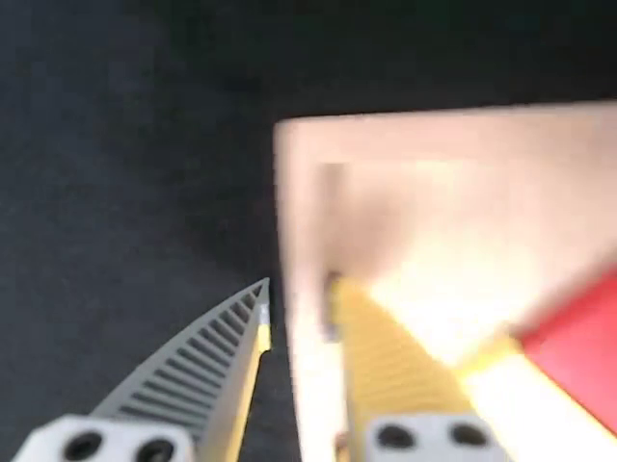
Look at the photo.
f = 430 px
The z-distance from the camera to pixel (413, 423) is 0.076 m.
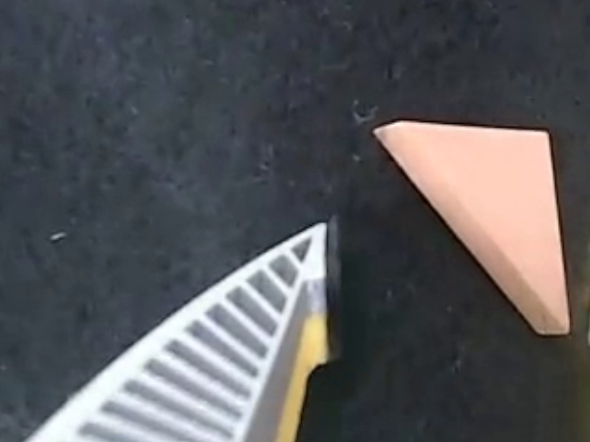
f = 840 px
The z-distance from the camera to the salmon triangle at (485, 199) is 0.160 m.
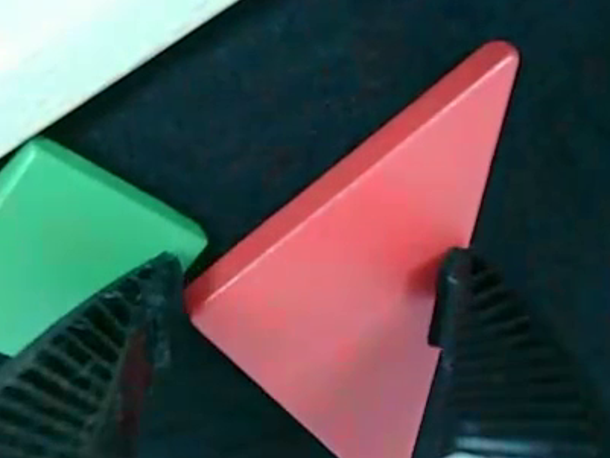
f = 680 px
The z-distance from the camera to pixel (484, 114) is 0.117 m.
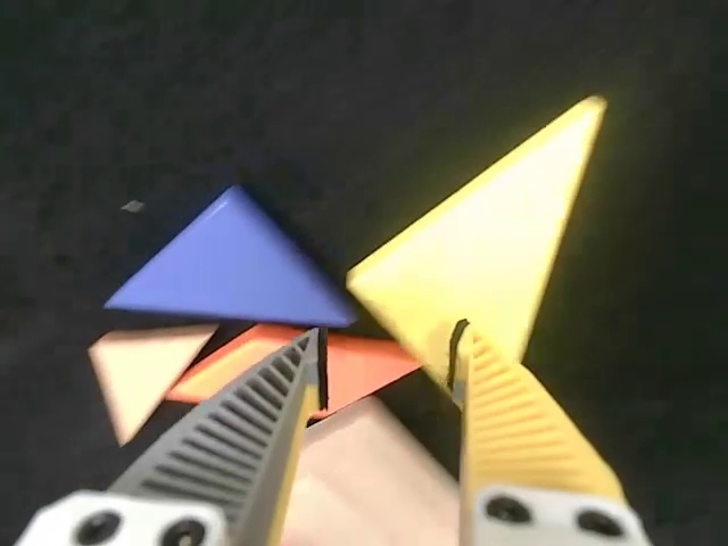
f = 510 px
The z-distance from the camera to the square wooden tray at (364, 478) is 0.178 m.
